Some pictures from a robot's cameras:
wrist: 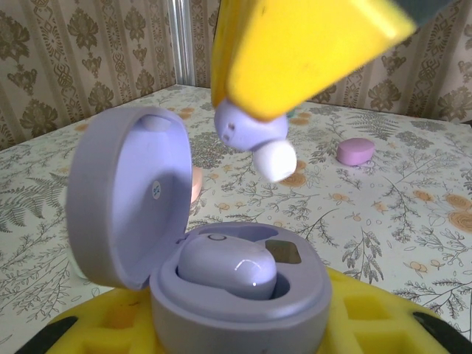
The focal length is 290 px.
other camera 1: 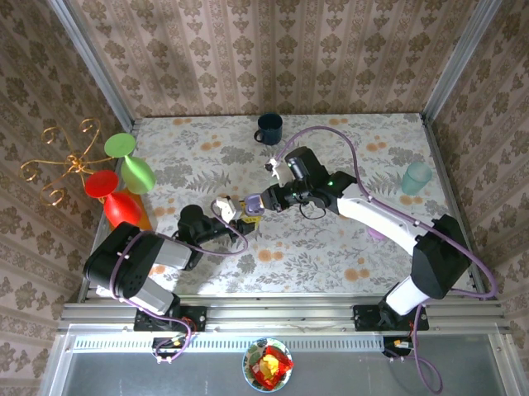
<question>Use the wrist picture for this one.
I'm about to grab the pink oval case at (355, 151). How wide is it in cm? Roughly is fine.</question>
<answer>Probably around 5 cm.</answer>
